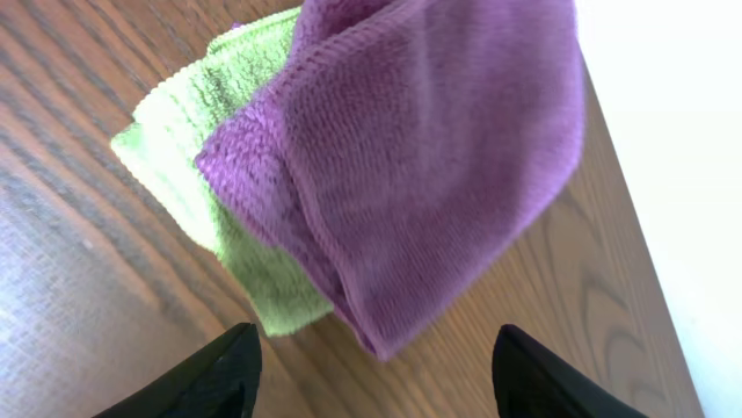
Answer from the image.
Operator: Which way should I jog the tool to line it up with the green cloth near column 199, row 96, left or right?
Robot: Left
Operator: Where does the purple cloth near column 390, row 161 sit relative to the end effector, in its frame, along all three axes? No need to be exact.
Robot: 6 mm right, 33 mm up and 45 mm forward
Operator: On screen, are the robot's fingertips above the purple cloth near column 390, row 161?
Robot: No
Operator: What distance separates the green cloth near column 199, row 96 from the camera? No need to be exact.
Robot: 125 mm
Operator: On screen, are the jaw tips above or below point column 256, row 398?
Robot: Above
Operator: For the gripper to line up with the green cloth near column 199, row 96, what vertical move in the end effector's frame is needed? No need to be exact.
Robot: 51 mm up
